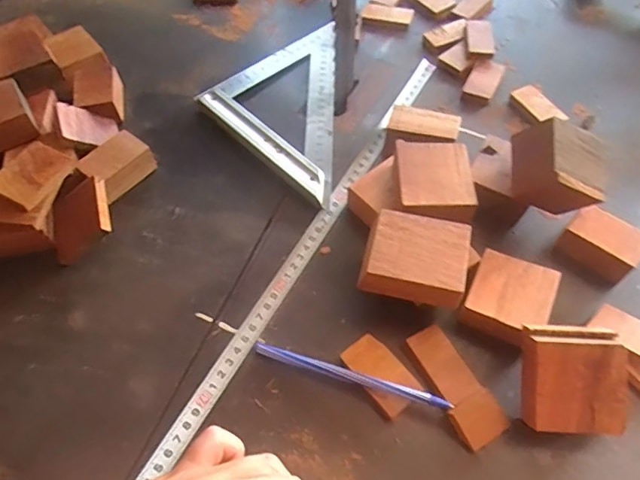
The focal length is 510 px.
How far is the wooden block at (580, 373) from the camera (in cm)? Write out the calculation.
Edge pixels: (573, 326), (573, 433)
Physical size: about 6.8 cm
Apparent size = 433 - 326 = 107 px
Distance from the camera = focal length * physical size / apparent size = 510 * 6.8 / 107 = 32.4 cm
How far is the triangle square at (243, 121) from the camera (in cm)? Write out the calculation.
Edge pixels: (325, 25), (325, 207)
Physical size: about 17.8 cm
Apparent size = 207 - 25 = 182 px
Distance from the camera = focal length * physical size / apparent size = 510 * 17.8 / 182 = 49.9 cm
